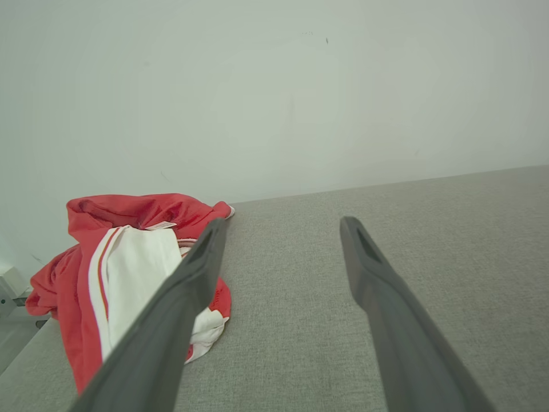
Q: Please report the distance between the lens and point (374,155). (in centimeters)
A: Around 62.4 cm
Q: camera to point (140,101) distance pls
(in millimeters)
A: Around 602 mm
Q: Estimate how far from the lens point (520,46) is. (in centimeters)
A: Around 52.4 cm
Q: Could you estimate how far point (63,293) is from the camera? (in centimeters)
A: Around 24.1 cm
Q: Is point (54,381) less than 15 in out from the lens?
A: Yes
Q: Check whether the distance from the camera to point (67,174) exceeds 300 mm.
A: Yes
